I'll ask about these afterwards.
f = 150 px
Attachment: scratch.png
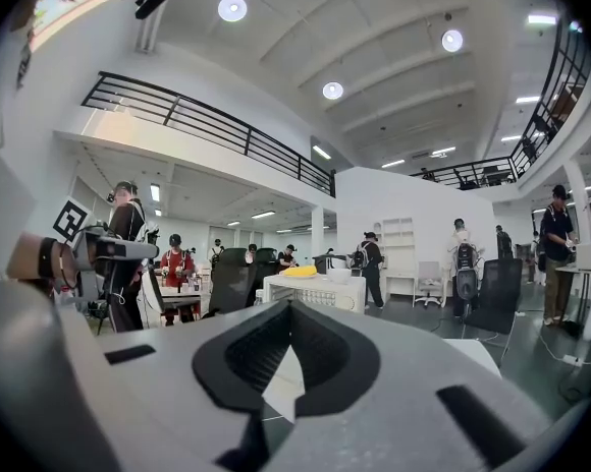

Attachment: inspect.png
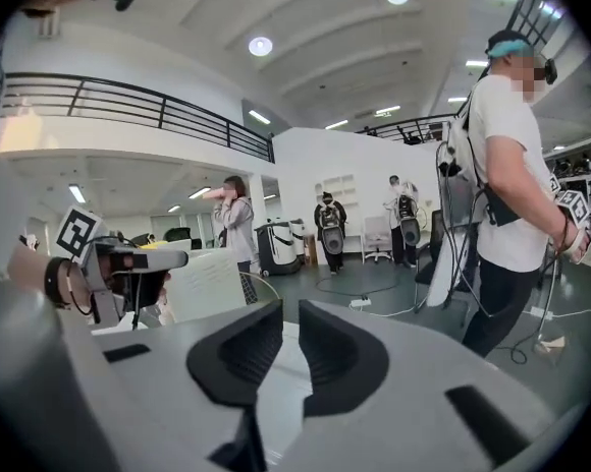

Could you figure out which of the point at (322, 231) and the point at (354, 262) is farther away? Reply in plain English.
The more distant is the point at (354, 262).
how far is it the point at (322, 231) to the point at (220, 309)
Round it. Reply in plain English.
2.3 m or so.
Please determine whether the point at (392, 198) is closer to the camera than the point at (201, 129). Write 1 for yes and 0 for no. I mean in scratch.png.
0
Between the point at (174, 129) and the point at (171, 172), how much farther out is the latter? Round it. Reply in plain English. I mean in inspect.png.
Around 0.7 m, I think.
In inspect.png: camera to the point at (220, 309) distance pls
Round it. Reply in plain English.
That's 0.4 m.
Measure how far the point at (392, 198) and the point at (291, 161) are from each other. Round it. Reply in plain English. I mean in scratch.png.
Just about 2.7 m.
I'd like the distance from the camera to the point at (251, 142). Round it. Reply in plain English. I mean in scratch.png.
Roughly 2.8 m.
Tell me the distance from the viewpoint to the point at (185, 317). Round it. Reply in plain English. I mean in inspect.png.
Somewhere near 0.3 m.
